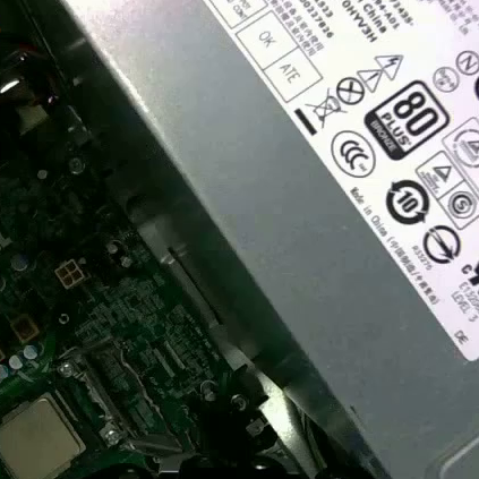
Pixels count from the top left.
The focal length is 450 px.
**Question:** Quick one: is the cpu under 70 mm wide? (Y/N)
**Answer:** Y

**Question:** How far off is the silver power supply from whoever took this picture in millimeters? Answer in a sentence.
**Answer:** The silver power supply is at a depth of 69 mm.

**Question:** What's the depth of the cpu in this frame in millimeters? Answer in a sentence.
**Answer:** As far as I can tell, the cpu is 193 mm from the camera.

